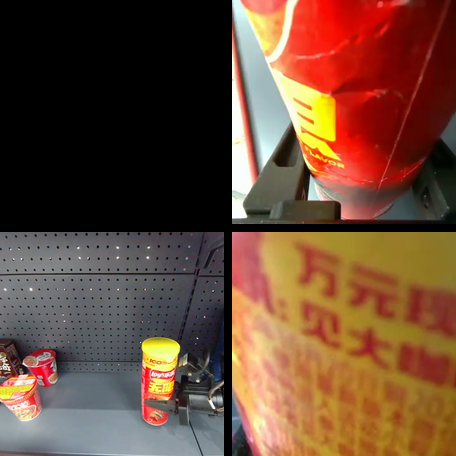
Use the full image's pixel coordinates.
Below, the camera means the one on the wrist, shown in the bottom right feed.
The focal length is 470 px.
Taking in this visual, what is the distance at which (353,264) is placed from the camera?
3.4cm

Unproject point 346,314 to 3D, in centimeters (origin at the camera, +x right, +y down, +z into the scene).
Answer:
(0.0, -0.2, 3.7)

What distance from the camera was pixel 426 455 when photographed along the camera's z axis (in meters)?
0.04

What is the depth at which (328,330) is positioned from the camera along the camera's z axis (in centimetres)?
3.8

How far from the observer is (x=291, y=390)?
0.148ft

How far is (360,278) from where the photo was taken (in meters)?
0.04

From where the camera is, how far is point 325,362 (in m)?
0.04

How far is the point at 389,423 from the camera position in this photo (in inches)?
1.64

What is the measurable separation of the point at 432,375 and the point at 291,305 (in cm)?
1.3

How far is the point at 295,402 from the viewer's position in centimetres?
4.6

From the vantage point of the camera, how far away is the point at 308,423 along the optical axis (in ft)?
0.15

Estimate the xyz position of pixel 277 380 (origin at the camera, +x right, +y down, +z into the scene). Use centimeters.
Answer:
(-0.6, 0.4, 4.5)

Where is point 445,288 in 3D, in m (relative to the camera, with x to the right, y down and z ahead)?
(0.007, -0.004, 0.033)
